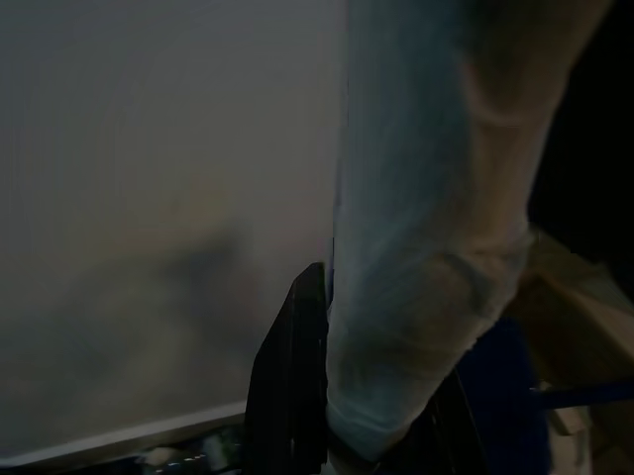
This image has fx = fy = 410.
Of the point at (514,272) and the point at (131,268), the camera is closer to the point at (514,272).
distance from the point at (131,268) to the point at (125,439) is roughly 0.386 m
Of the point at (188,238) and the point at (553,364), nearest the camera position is the point at (188,238).
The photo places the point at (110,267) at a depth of 0.364 m.
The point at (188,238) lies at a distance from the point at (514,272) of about 0.347 m.
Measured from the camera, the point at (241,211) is 0.366 m away.
